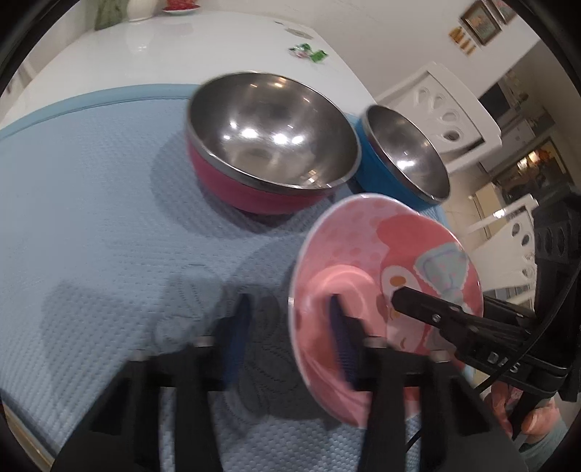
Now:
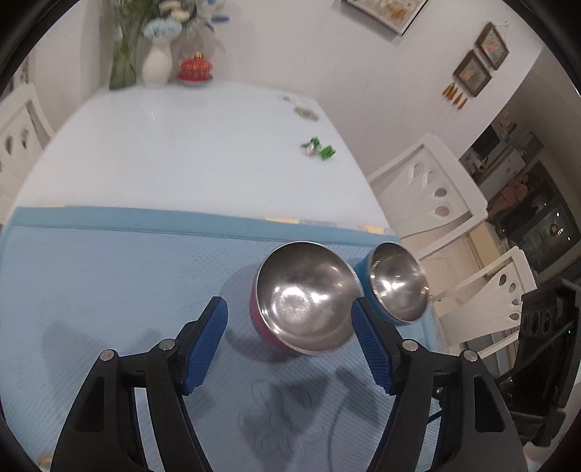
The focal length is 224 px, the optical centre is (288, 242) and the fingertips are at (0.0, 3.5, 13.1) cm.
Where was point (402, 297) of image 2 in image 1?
[414, 179]
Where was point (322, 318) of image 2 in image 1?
[299, 165]
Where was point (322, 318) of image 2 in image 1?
[298, 164]
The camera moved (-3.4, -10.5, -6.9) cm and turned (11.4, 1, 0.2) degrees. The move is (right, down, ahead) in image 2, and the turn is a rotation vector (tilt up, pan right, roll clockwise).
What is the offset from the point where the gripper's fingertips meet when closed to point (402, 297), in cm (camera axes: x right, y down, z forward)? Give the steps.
Match in image 1: (414, 179)
Lens distortion: too large to triangulate
Depth by eye: about 28.9 cm
Right of the camera: about 16.7 cm
Down from the camera: about 8.1 cm
From the fingertips = (right, down, depth) - fingertips = (16.7, 8.1, 28.9) - (0.0, 3.5, 13.1) = (16.7, 4.6, 15.8) cm
If I closed now, would that point be between the fingertips? no
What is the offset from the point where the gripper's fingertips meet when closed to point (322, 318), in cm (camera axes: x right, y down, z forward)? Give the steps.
Match in image 1: (298, 164)
Lens distortion: small
Corrected for the turn = (298, 164) rotated by (-11.4, -1, -0.2) degrees = (294, 211)
Disparity in y = 211 - 318 = -107 px
Pixels from centre = 211 - 242 = -31 px
Depth = (focal length * move down - pixels from centre * move ahead) / disparity = (224 * (-10.5) - (-31) * (-6.9)) / (-107) = (-2352 - 213.9) / (-107) = -2565.9 / (-107) = 24.0 cm
Right of the camera: about 3.8 cm
Down from the camera: about 8.5 cm
From the fingertips = (right, down, depth) - fingertips = (3.8, 8.5, 24.0) - (0.0, 3.5, 13.1) = (3.8, 5.0, 10.9) cm
If I closed now, would that point be between the fingertips? no
